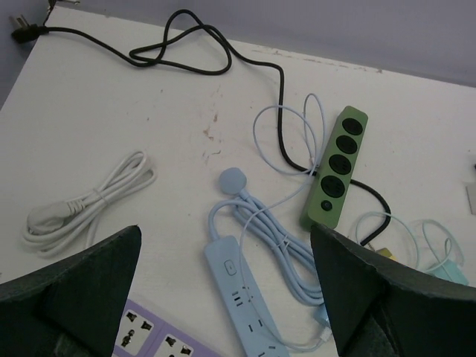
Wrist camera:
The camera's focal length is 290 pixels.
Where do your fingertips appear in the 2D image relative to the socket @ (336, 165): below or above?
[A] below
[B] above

A

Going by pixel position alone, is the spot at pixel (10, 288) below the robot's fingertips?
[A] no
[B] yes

B

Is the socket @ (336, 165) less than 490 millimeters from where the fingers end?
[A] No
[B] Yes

B

